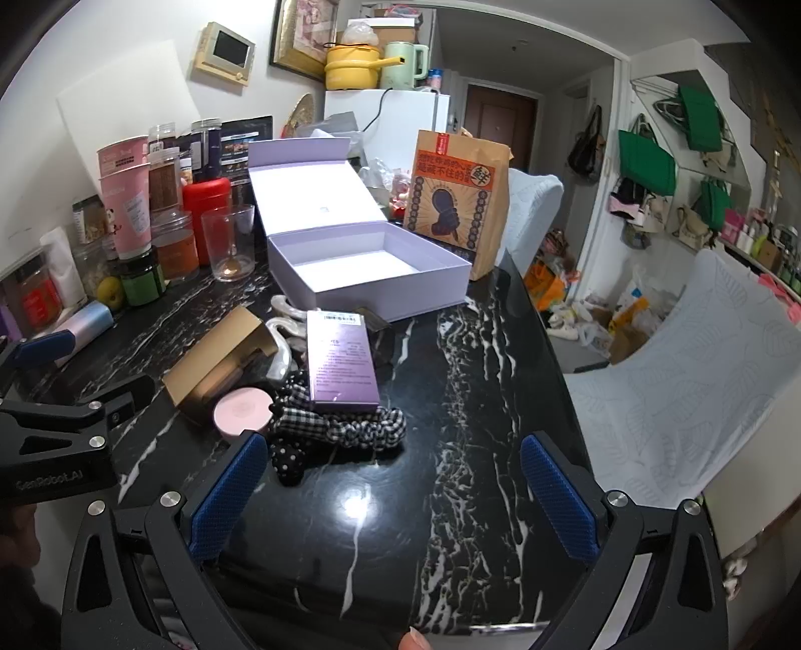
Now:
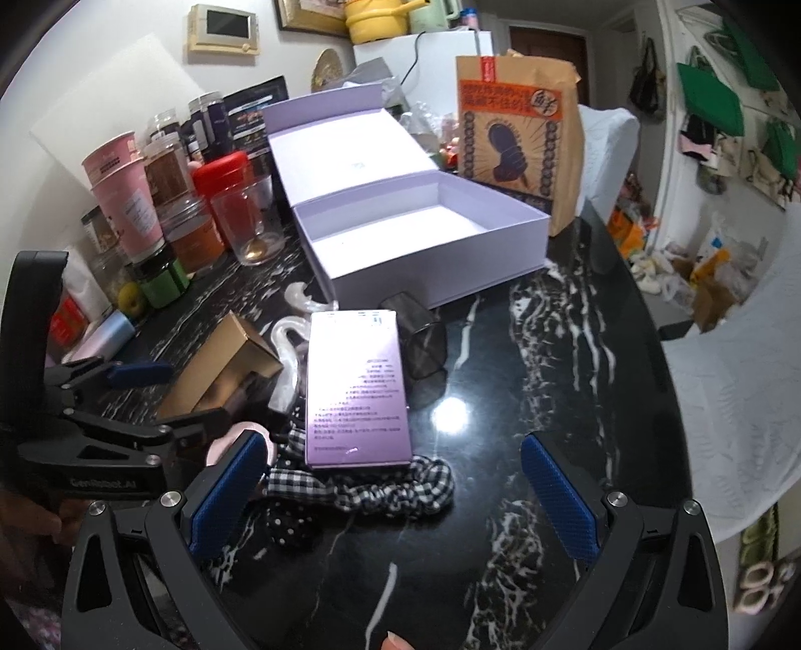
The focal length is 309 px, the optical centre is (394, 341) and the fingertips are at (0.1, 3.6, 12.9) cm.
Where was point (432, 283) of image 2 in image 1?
[379, 307]
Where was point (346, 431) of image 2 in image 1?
[336, 381]
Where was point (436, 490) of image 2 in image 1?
[395, 424]
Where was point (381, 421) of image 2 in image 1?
[358, 378]
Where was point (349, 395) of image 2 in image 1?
[337, 361]
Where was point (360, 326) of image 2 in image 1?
[341, 321]
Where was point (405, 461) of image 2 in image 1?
[375, 403]
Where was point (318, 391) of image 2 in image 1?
[316, 357]
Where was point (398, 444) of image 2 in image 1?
[370, 392]
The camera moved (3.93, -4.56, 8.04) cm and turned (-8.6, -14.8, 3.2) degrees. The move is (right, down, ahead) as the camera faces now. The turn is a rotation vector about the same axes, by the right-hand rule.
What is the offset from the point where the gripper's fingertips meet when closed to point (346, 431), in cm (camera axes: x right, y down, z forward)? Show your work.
In image 1: (336, 381)
Lens distortion: small
Without the rotation = (336, 381) rotated by (8.6, 14.8, -3.2) degrees = (418, 335)
Parallax in y = 335 - 431 = -96 px
Pixels from centre = 335 - 341 = -6 px
Depth = (focal length * move down - pixels from centre * move ahead) / parallax = (309 * (-4.56) - (-6) * 8.04) / (-96) = (-1409.04 - (-48.24)) / (-96) = -1360.8 / (-96) = 14.2 cm
Right of the camera: about -2.3 cm
Down from the camera: about 4.3 cm
Offset = (right, down, depth) - fingertips = (-2.3, 4.3, 14.2) - (0.1, 3.6, 12.9) = (-2.4, 0.7, 1.3) cm
Would closing now pinch that exact spot? maybe
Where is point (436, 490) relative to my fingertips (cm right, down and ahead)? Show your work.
In image 1: (395, 424)
Lens distortion: too large to triangulate
Depth: about 13.5 cm
Right of the camera: about 2.0 cm
Down from the camera: about 7.2 cm
Offset = (right, down, depth) - fingertips = (2.0, 7.2, 13.5) - (0.1, 3.6, 12.9) = (1.9, 3.6, 0.6) cm
Would closing now pinch that exact spot? no
